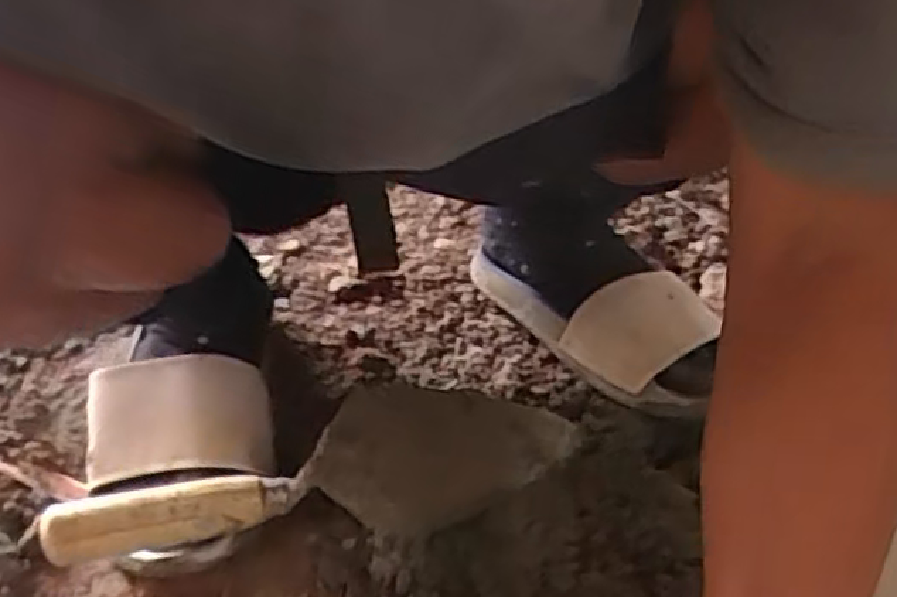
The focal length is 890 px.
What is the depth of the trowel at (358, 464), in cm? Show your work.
Edge pixels: (45, 509), (576, 447)
Physical size: about 30.8 cm
Apparent size = sqrt((576 - 45)^2 + (509 - 447)^2) = 535 px
Distance from the camera = focal length * physical size / apparent size = 890 * 30.8 / 535 = 51.2 cm
